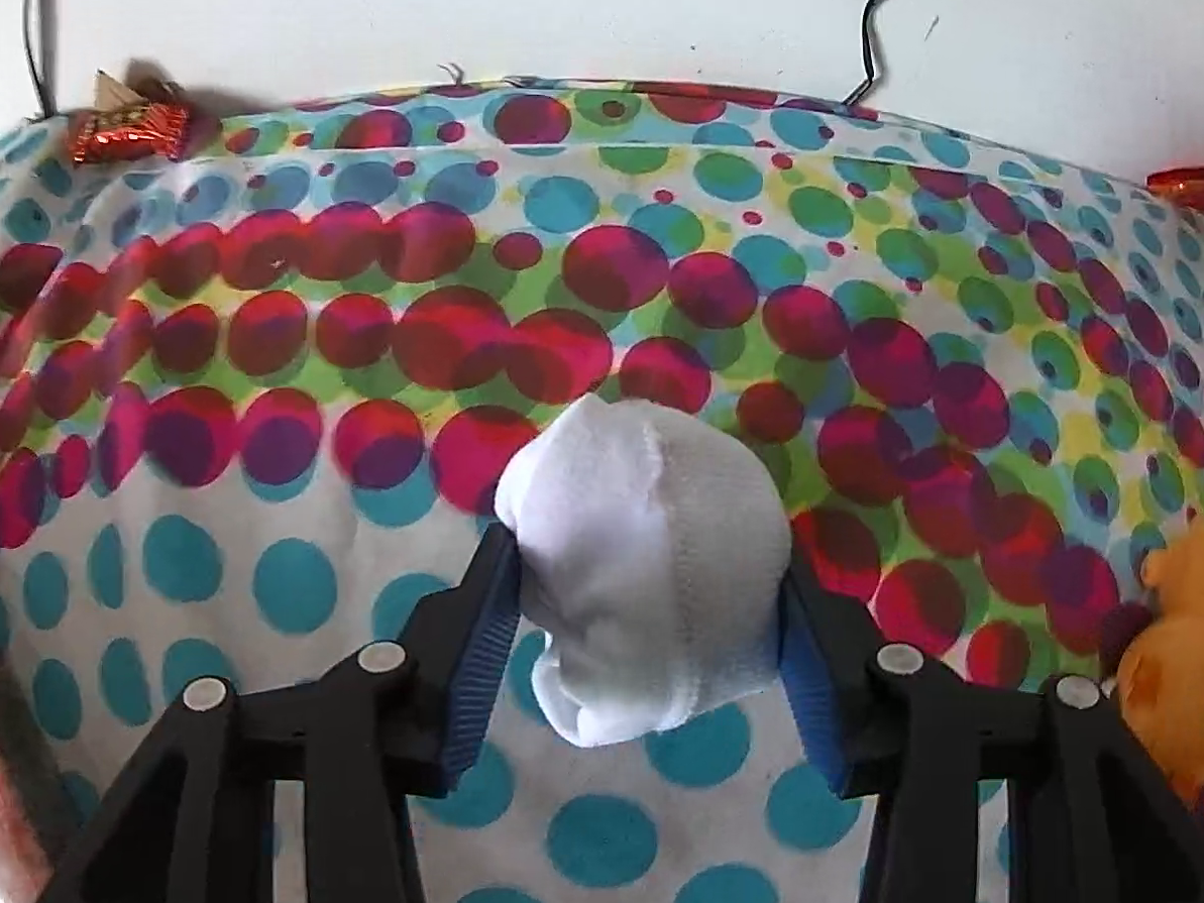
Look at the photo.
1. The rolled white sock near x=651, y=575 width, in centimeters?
Approximately 4.7 centimeters.
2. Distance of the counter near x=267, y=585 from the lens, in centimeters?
It's 12.9 centimeters away.
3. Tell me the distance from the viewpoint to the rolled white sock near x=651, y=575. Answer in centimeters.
Looks like 9.3 centimeters.
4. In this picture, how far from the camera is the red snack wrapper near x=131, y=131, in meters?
0.182 meters from the camera.
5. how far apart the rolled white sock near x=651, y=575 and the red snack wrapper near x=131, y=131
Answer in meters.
That's roughly 0.271 meters.
